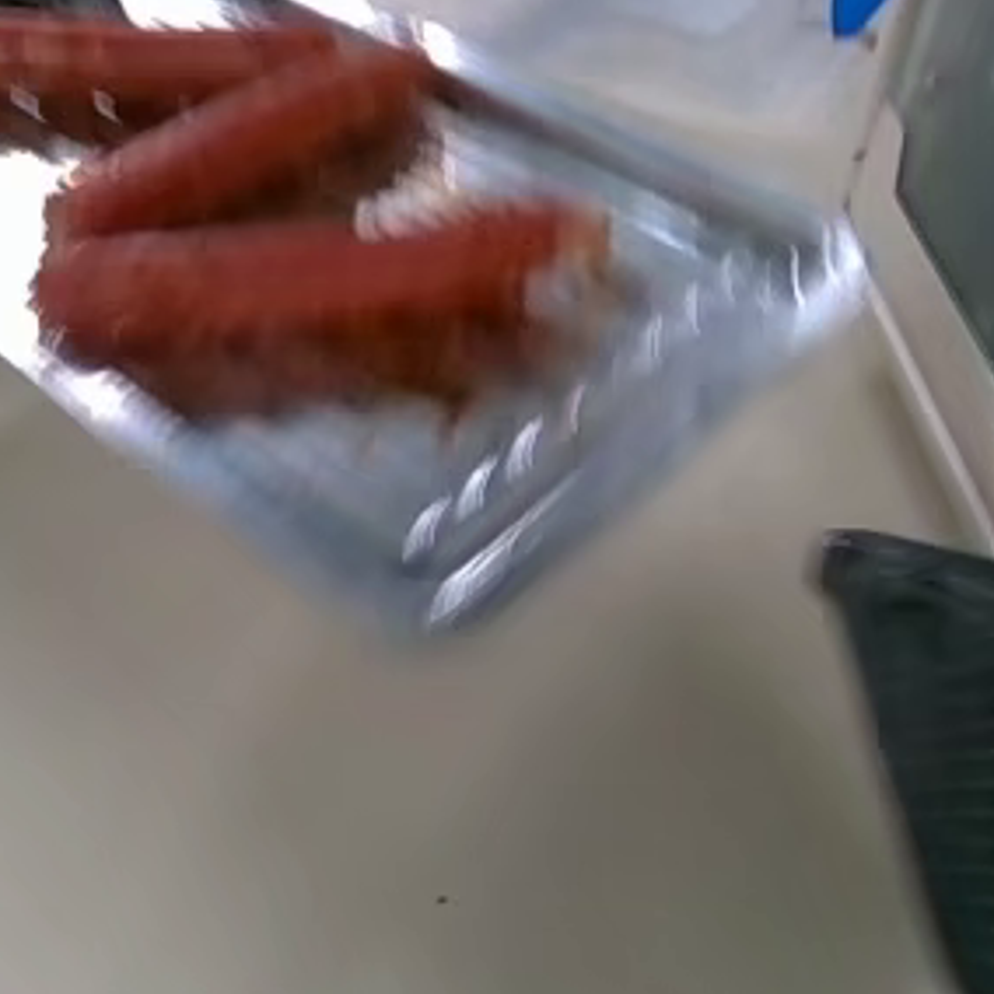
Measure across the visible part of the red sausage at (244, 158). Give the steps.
Real size ≈ 2.3 cm
Opposite edges: (215, 98), (261, 193)
Size in pixels = √((261 - 215)² + (193 - 98)²) = 106 px
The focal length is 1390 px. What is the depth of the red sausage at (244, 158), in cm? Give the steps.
Depth = focal length × real size / size in pixels = 1390 × 2.3 / 106 = 30.2 cm
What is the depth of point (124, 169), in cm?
27.3
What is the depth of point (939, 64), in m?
0.318
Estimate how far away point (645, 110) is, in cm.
49.4
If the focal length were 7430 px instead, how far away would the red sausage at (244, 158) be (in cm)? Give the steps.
Depth = focal length × real size / size in pixels = 7430 × 2.3 / 106 = 161.2 cm
